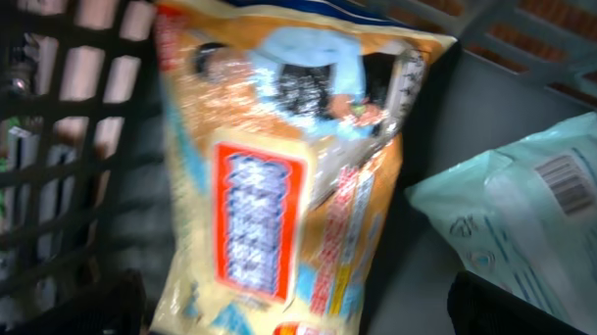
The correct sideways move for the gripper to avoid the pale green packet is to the left.
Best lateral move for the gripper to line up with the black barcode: right.
